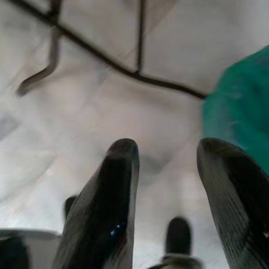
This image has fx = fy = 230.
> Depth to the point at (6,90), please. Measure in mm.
822 mm.
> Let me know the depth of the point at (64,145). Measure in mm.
717 mm.
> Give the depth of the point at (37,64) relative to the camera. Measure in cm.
81.8 cm.
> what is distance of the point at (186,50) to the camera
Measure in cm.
78.3 cm.
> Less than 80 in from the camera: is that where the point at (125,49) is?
Yes.
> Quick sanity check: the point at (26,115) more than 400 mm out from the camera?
Yes.
